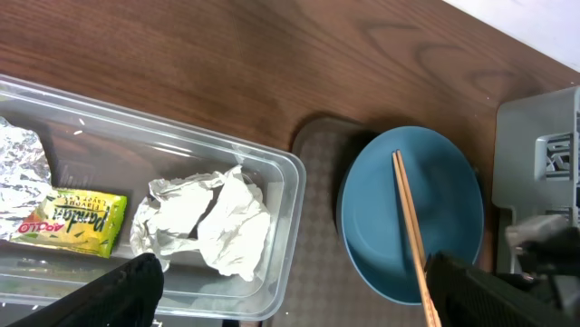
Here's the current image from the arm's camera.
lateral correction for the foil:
Left
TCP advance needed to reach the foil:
15 cm
